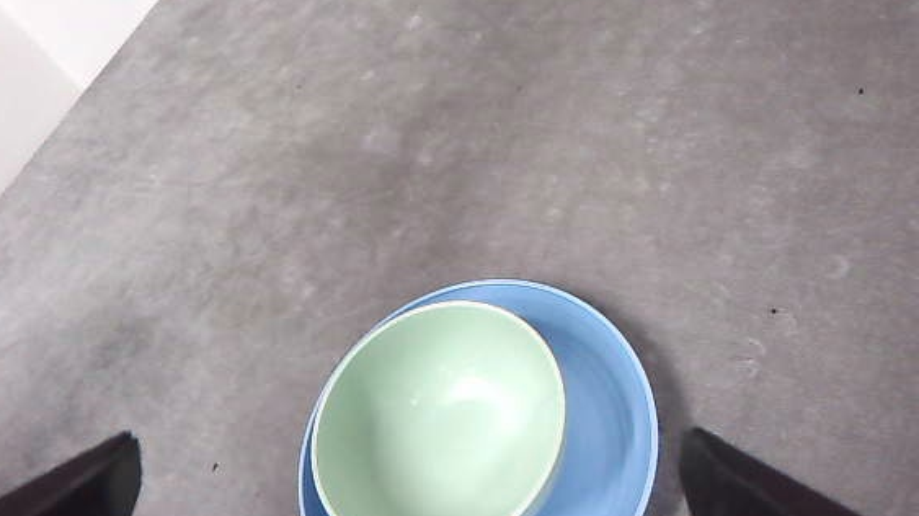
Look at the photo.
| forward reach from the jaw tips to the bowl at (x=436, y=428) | 26.1 centimeters |
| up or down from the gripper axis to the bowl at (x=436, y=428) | down |
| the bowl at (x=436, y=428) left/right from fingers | right by 1.5 centimeters |
